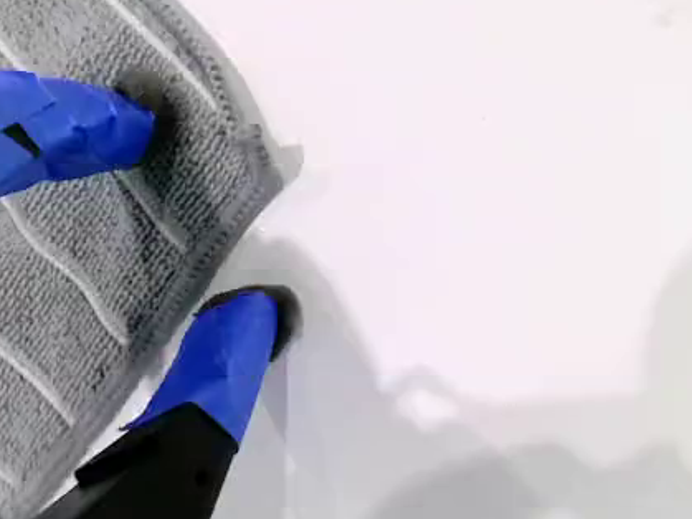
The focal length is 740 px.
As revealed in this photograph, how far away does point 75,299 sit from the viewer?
0.546 ft

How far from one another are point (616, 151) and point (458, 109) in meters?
0.03

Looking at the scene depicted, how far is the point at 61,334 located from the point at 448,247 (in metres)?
0.09

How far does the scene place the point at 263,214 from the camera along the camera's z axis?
5.93 inches

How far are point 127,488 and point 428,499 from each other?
76 mm

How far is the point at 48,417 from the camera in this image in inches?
6.86

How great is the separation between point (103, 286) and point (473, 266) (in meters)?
0.08

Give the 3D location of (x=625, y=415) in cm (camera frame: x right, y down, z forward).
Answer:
(4.8, 2.6, 13.1)

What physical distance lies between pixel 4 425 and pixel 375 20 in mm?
129

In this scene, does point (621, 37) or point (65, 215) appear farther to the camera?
point (65, 215)

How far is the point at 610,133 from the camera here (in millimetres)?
124

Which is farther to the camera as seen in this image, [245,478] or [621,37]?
[245,478]

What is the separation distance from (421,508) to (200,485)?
0.209 feet

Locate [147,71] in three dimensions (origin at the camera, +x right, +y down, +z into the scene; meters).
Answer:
(-0.041, -0.039, 0.151)

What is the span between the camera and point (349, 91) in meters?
0.14

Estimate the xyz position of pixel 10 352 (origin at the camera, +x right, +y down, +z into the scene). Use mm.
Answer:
(-78, 22, 175)

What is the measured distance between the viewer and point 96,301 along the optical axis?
164 mm

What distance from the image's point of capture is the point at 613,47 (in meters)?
0.12

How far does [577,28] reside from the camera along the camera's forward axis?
12.4 cm

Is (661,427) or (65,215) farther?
(65,215)

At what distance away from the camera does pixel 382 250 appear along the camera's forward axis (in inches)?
5.61
